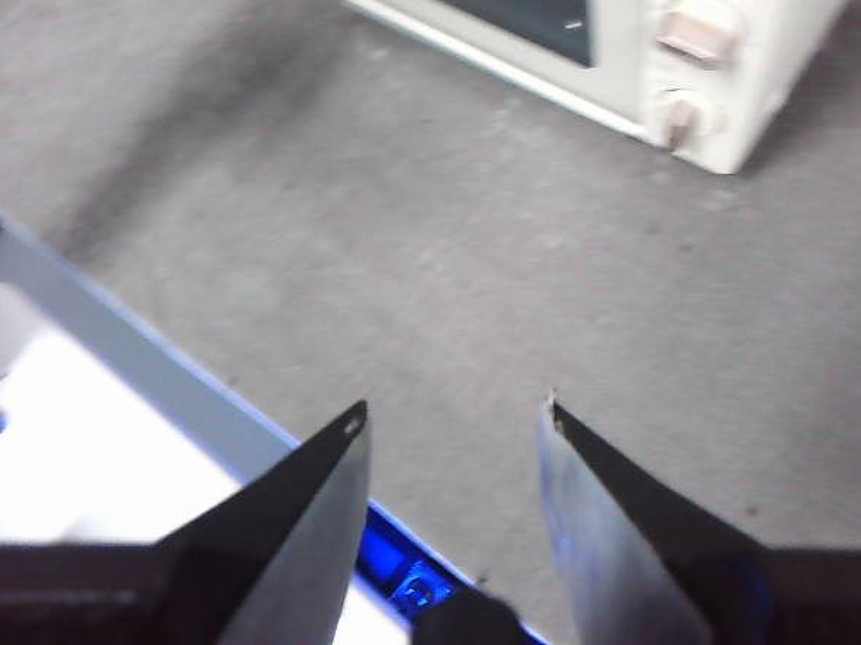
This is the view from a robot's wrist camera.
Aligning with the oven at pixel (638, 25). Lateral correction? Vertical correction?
Right 0.098 m, then up 0.075 m.
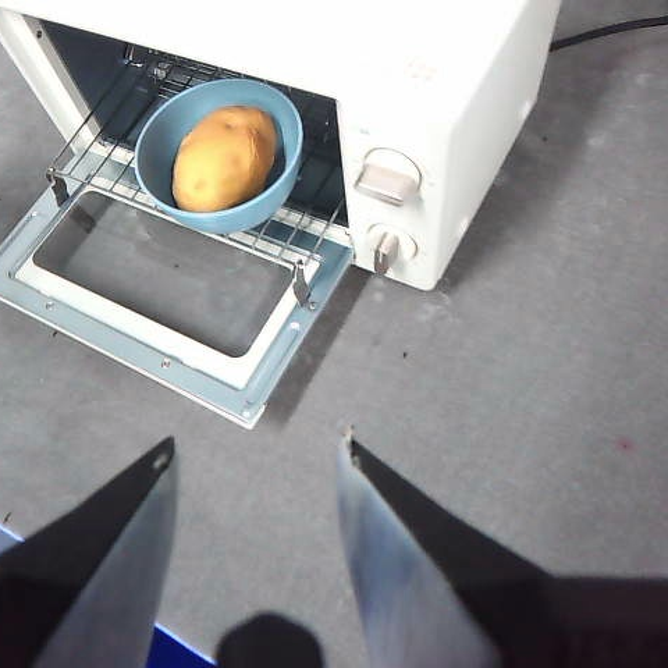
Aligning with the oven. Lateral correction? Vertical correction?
Right 0.086 m, then up 0.087 m.
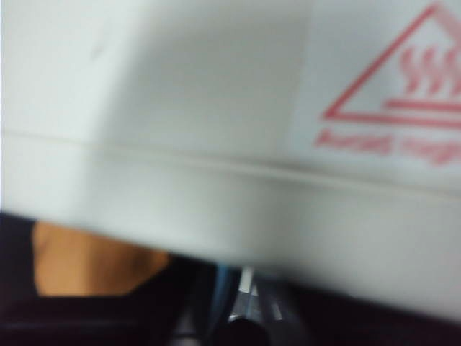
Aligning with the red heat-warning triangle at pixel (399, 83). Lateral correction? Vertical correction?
Right 0.047 m, then up 0.062 m.
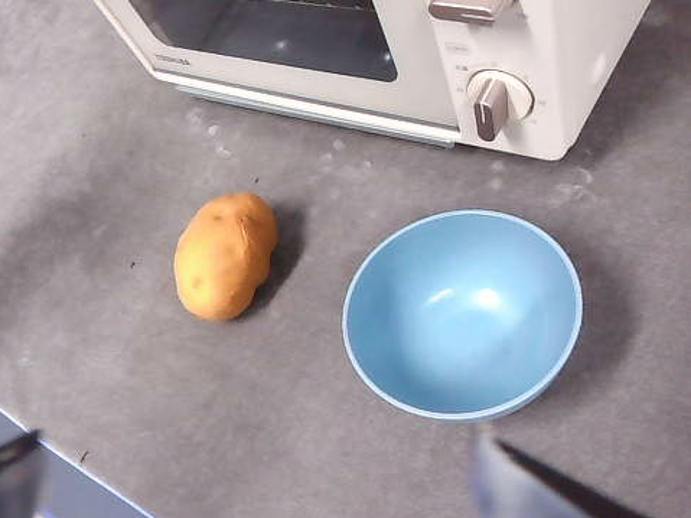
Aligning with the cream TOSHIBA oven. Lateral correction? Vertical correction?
Right 0.083 m, then up 0.085 m.
